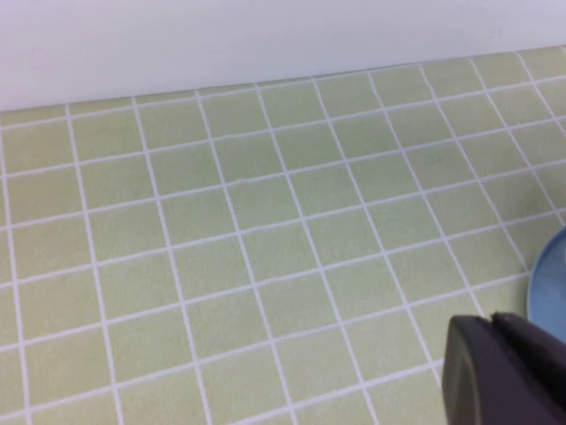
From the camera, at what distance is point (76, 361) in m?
0.372

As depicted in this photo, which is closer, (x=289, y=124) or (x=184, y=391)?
(x=184, y=391)

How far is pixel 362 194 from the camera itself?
442mm

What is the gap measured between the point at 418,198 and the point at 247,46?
0.616 feet

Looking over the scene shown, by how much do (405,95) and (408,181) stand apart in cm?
10.1

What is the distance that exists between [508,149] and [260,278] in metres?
0.248

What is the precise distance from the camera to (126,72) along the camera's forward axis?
0.435 metres

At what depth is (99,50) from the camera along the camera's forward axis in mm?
409

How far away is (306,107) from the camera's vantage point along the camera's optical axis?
489mm

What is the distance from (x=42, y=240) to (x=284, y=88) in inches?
9.61

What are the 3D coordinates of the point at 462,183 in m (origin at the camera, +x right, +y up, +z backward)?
(0.148, 0.029, -0.450)

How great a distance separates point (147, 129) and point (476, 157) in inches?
11.24

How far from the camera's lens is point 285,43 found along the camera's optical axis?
0.449 metres

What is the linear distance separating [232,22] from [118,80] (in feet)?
0.344

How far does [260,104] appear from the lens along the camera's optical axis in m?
0.486

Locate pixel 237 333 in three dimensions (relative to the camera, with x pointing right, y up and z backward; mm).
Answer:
(-33, -82, -386)

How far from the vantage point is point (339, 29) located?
45.0 cm

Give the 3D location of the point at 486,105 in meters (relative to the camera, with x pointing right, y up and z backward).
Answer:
(0.188, 0.105, -0.501)

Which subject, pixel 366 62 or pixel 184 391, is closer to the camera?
pixel 184 391

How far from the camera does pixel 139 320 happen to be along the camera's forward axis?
0.389 m
